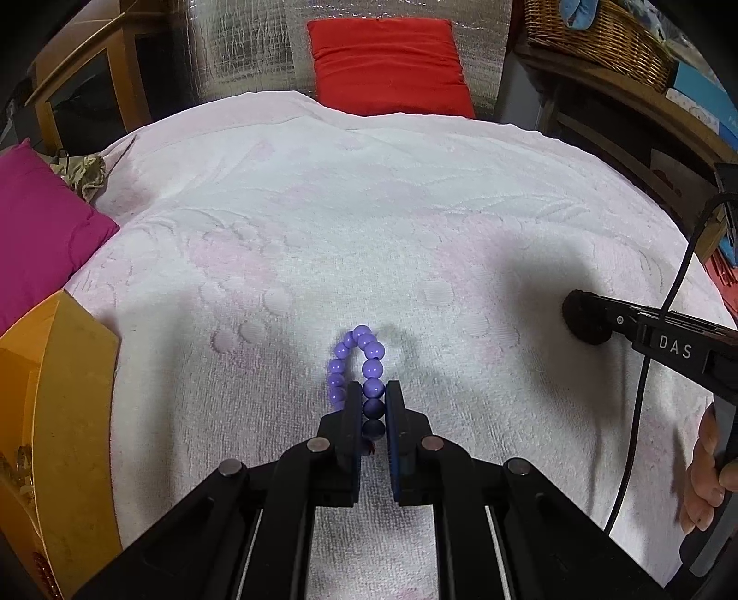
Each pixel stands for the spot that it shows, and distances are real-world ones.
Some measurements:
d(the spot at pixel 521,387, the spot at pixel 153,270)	27.7 centimetres
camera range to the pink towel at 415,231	19.1 centimetres
